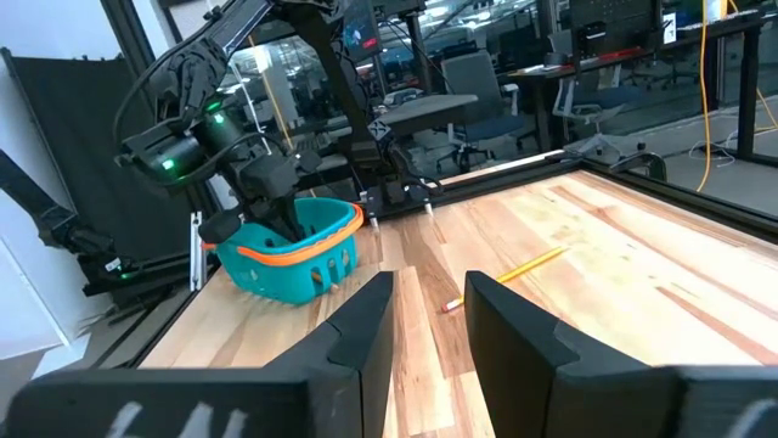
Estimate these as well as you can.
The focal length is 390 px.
- am i left of the pencil at x=536, y=262
Answer in JSON.
- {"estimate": true}
- Estimate the distance from the fingertips to the teal basket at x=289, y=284. Give it in m. Answer in JSON.
- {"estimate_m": 0.418}
- Checking: how far is the pencil at x=536, y=262 from my camera right now (m)? Answer in JSON.
- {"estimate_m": 0.479}
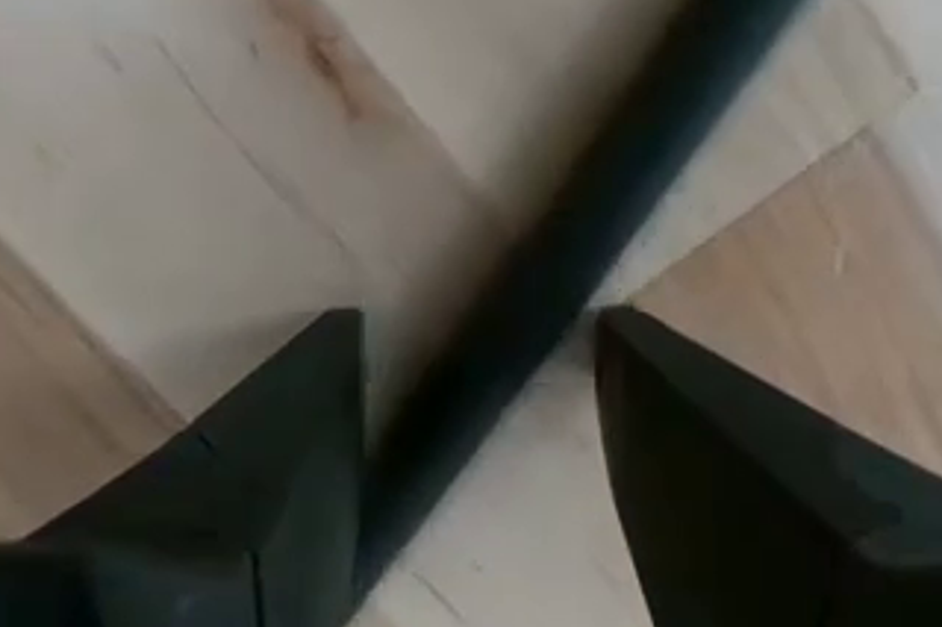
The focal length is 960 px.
- am i left of the black pen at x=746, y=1
Answer in JSON.
- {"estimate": true}
- Checking: how far is the black pen from my camera right now (m)? Answer in JSON.
- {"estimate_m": 0.095}
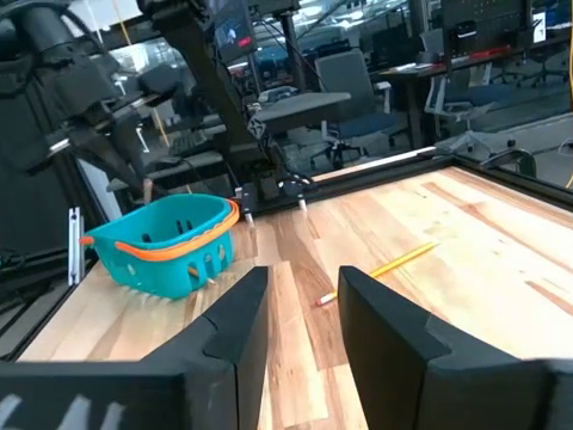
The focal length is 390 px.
- am i left of the teal basket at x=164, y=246
Answer in JSON.
- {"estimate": false}
- Checking: how far is the teal basket from my camera right now (m)? Answer in JSON.
- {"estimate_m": 0.466}
